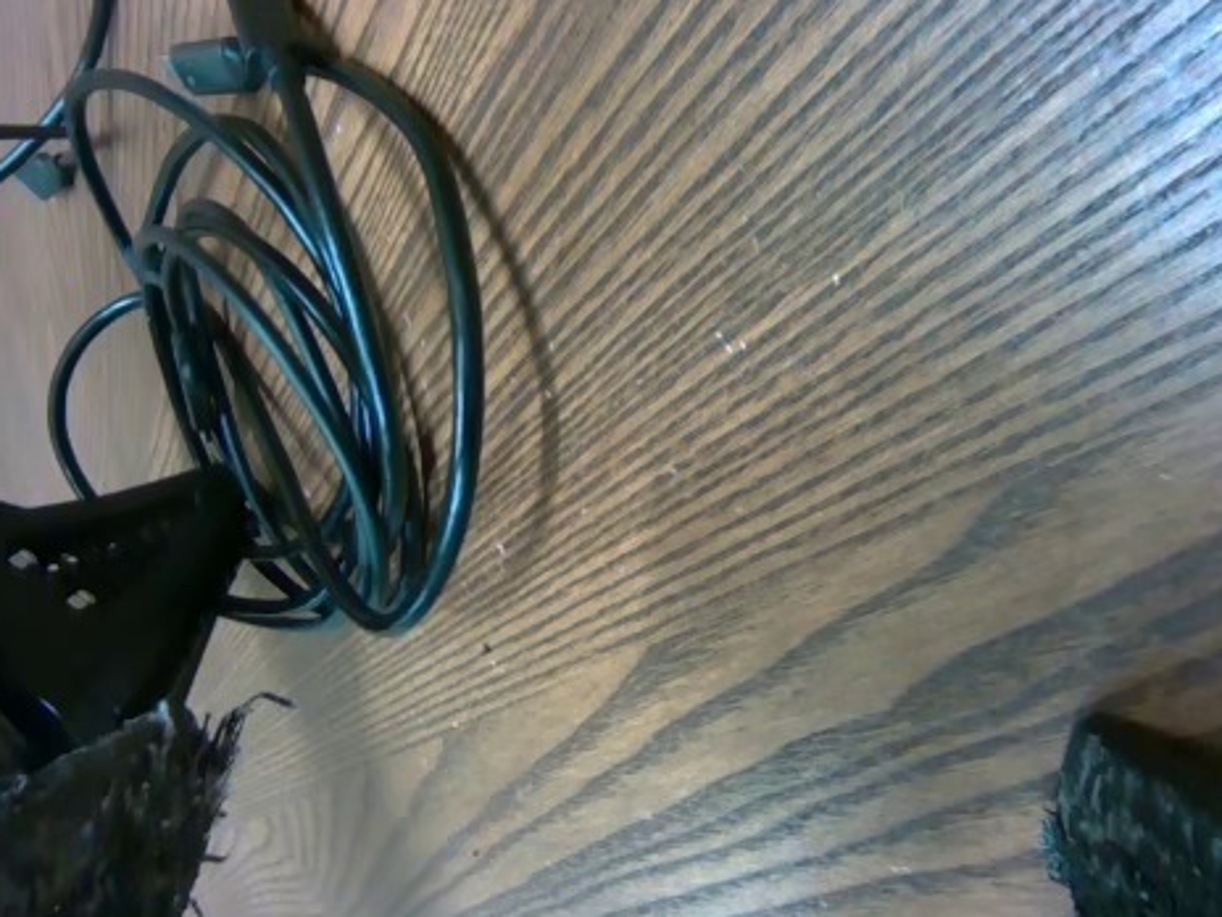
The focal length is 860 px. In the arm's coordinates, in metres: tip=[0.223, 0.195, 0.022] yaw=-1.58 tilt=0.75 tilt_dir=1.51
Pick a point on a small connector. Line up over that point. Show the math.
Small connector: at (217, 67)
Where the gripper would land: (826, 624)
Offset right in the picture ≈ -0.155 m
Offset up in the picture ≈ 0.073 m
Picture right, in the arm's axes = (cos(yaw), sin(yaw)) = (cos(-1.58), sin(-1.58)) = (-0.009, -1.000)
Picture up, in the arm's axes = (-sin(yaw), cos(yaw)) = (1.000, -0.009)
Move = offset right × picture right + offset up × picture up = -0.155 × (-0.009, -1.000) + 0.073 × (1.000, -0.009) = (0.074, 0.154) m
Goal = tip + move = (0.223, 0.195) + (0.074, 0.154) = (0.297, 0.349) m
Distance to move = √(0.074² + 0.154²) = 0.171 m
Already lined up (within 0.02 m)? 0.171 ≥ 0.02, so no
